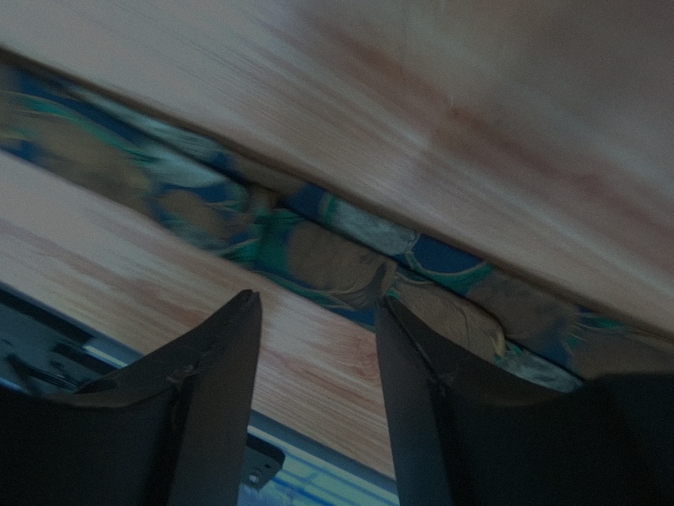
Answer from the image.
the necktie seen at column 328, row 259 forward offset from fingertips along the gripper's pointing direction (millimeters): 50
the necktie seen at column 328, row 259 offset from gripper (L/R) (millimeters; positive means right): 5
